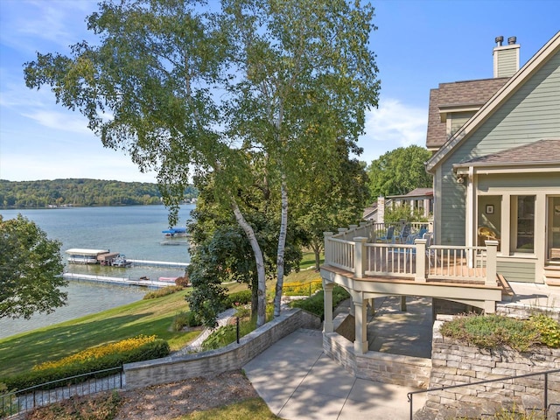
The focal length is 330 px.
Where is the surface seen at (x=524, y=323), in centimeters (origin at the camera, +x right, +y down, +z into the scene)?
(493, 229, 656)

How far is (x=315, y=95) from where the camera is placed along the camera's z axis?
392 inches

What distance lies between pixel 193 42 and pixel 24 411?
10.2m

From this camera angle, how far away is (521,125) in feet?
31.7

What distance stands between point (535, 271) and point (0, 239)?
65.4 feet

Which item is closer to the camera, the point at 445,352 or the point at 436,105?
the point at 445,352

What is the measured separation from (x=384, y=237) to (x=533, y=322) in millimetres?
6776

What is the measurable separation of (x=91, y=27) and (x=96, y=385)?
999 cm

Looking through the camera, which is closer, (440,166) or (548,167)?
(548,167)

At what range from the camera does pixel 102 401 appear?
721 centimetres

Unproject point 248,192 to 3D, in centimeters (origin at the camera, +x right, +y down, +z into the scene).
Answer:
(-150, -84, 1530)

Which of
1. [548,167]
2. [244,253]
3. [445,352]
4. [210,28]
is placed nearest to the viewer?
[445,352]

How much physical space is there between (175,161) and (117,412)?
21.1 feet

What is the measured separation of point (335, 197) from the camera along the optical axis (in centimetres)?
1883

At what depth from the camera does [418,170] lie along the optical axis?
229 feet

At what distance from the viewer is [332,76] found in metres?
9.75

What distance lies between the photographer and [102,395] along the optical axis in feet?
24.7

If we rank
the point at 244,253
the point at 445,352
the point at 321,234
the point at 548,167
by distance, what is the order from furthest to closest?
the point at 321,234 > the point at 244,253 > the point at 548,167 > the point at 445,352

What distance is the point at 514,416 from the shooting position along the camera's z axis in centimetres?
576

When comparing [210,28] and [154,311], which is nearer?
[210,28]

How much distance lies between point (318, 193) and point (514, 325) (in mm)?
10776

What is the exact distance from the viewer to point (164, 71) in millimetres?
9703

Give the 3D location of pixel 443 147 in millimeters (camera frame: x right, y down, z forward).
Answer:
(5124, -1964, 10211)
